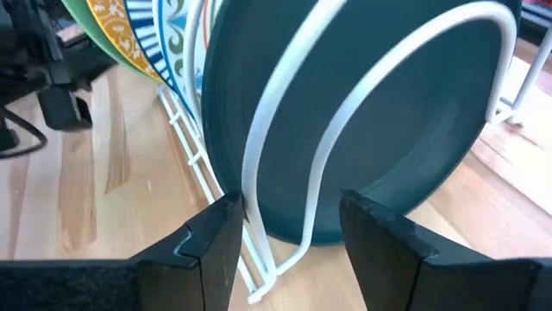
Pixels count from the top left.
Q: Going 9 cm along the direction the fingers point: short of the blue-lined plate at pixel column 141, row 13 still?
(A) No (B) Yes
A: B
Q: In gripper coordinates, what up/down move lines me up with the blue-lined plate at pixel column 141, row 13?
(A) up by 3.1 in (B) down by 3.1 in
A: A
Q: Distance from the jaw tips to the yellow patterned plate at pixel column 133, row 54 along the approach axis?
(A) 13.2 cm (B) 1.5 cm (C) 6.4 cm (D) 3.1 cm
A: A
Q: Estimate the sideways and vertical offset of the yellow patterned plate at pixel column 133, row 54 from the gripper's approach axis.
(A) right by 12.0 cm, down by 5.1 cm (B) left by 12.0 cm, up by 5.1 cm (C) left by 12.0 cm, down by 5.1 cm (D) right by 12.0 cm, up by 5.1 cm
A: B
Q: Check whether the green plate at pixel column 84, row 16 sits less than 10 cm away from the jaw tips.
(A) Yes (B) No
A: B
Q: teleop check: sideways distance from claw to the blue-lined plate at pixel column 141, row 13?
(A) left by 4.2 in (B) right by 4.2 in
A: A
